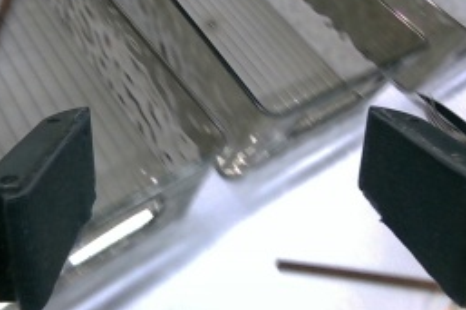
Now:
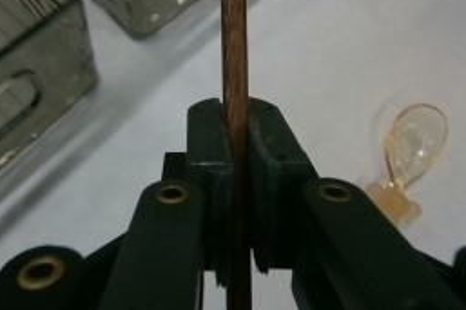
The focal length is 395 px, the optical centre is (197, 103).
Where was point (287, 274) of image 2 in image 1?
out of view
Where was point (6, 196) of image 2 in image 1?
[92, 297]
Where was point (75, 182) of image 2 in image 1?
[153, 298]
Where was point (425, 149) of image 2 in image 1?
out of view
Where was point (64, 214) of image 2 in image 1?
out of view
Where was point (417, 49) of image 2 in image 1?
hidden
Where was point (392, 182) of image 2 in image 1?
out of view
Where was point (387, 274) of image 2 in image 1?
on the gripper
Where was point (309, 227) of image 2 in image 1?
on the gripper
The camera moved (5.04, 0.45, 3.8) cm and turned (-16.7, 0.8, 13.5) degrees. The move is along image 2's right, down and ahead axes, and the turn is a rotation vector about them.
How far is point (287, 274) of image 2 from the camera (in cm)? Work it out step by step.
Same point in image 1: out of view, so can't triangulate
Depth: about 18.4 cm
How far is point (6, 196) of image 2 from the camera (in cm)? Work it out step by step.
Same point in image 1: (92, 297)
Lens distortion: small
Corrected for the turn = (92, 297) rotated by (16.7, -0.8, -13.5) degrees = (128, 187)
Shift in x = 128 - 6 = 122 px
Pixels from centre = 128 - 197 = -69 px
Depth = (focal length * move right - pixels from centre * move ahead) / shift = (395 * 5.04 - (-69) * 3.8) / 122 = (1990.8 - (-262.2)) / 122 = 2253 / 122 = 18.5 cm
